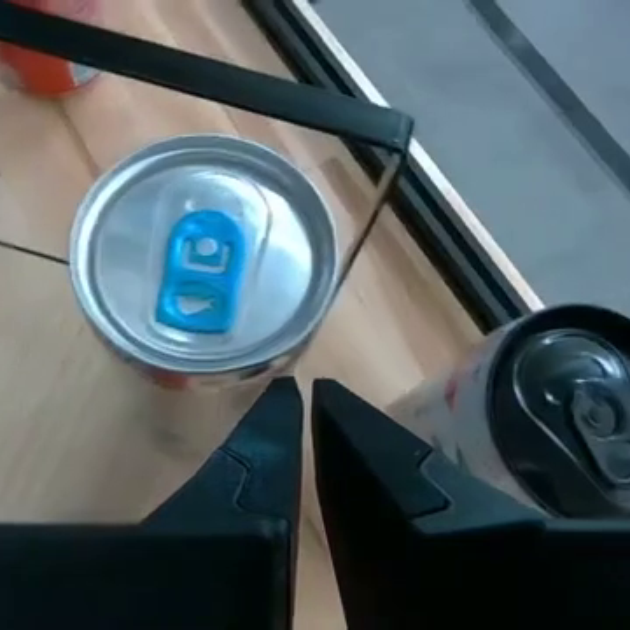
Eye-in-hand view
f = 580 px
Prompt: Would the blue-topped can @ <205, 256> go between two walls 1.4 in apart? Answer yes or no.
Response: No.

